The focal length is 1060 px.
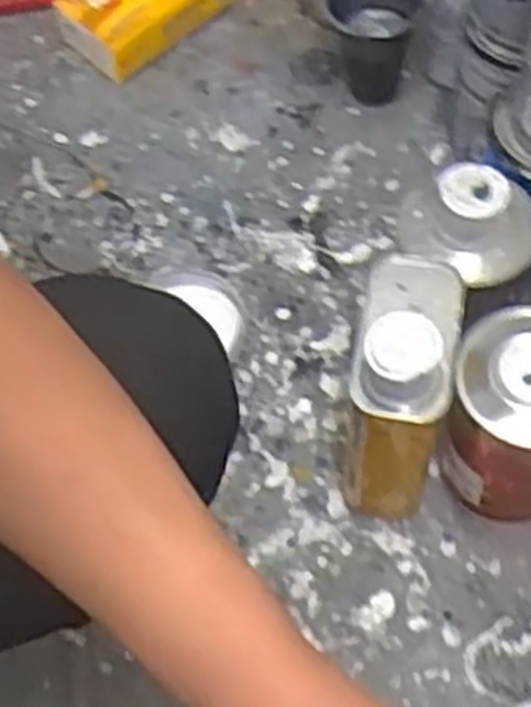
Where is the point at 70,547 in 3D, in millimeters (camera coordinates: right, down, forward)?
(-68, 68, 369)

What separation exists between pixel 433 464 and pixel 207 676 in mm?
492

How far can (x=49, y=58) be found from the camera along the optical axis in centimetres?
110.7

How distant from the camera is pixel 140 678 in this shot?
29.55 inches

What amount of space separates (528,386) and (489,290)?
8.5 cm

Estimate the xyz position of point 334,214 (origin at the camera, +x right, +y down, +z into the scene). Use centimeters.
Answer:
(6.2, -12.6, 96.6)

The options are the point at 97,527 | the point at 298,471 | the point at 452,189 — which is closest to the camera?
the point at 97,527

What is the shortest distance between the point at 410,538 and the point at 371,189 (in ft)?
1.127

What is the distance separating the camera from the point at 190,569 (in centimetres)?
35.4

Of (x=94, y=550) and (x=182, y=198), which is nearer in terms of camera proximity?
(x=94, y=550)

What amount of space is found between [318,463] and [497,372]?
18.7cm

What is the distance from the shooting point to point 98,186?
39.78 inches

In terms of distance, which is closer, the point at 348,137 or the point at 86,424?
the point at 86,424

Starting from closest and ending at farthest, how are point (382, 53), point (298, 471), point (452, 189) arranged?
point (452, 189) → point (298, 471) → point (382, 53)

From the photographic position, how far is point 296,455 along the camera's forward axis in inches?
32.84

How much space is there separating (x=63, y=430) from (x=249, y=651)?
101 millimetres

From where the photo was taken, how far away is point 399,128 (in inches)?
39.83

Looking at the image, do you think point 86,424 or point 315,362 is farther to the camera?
point 315,362

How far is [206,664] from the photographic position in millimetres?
346

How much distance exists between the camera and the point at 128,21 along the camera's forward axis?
3.468 feet

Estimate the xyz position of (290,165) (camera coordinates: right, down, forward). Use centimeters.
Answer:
(2.3, -17.5, 100.2)

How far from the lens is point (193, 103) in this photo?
1.051 metres

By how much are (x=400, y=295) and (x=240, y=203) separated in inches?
12.85
